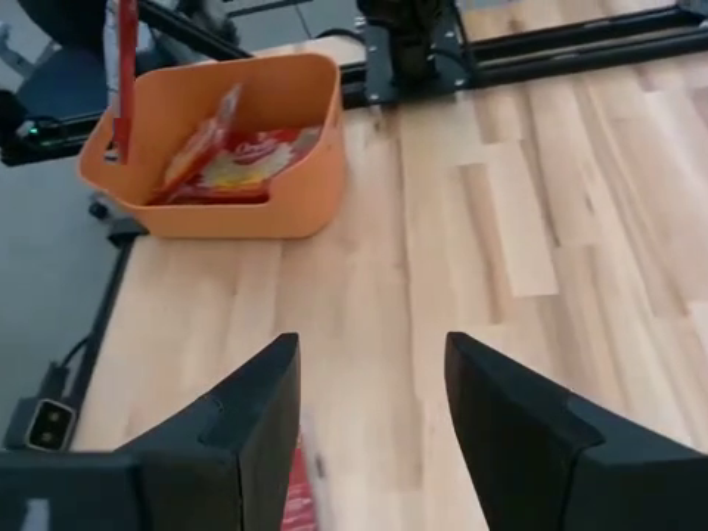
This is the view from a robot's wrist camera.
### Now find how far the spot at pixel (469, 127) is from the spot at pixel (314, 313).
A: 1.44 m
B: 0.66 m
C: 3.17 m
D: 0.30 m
D

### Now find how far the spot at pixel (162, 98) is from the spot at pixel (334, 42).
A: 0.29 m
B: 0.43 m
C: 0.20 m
A

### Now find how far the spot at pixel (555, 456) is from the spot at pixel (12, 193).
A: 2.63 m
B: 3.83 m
A

